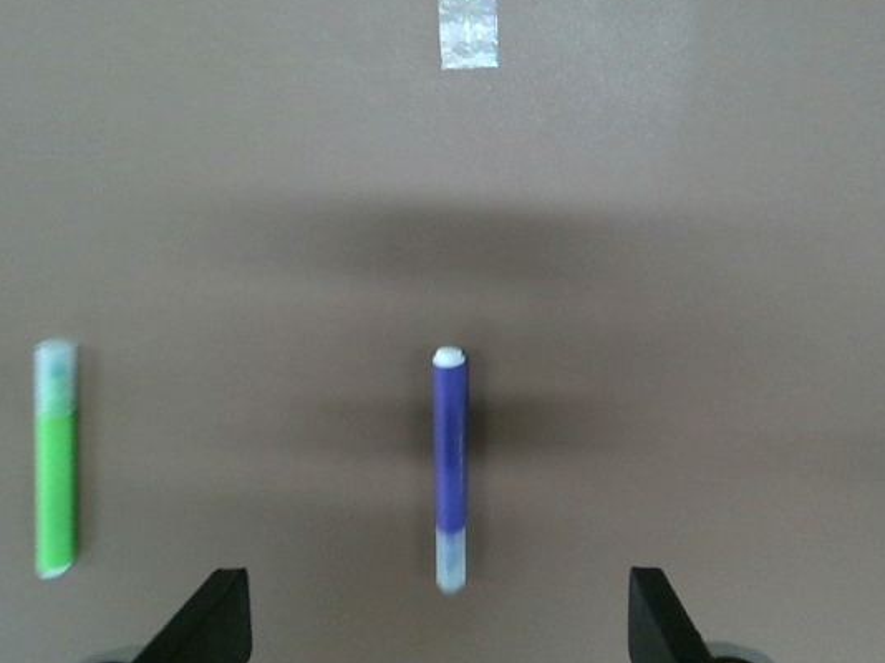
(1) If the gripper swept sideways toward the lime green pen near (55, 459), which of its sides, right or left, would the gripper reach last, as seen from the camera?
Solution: Left.
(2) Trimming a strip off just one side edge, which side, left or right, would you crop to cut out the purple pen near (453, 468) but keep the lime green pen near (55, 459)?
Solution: Right.
